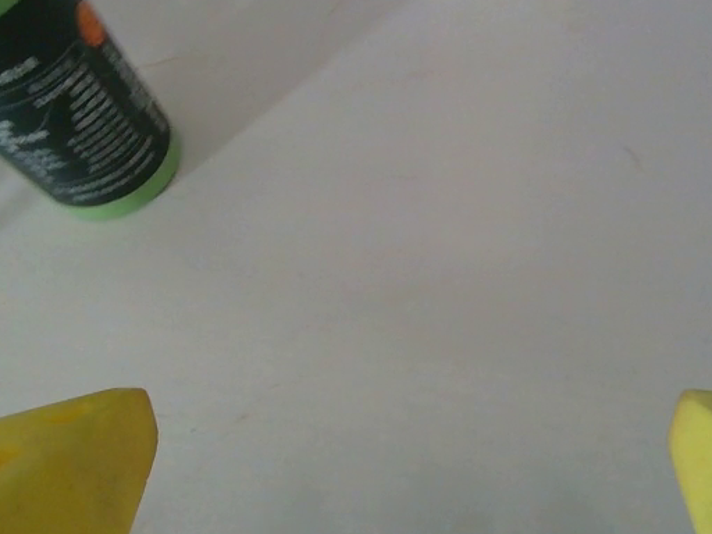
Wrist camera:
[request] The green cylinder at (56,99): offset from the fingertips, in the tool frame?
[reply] Left by 97 mm, up by 36 mm, forward by 77 mm.
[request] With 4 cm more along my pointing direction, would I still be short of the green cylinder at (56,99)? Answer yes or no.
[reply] Yes.
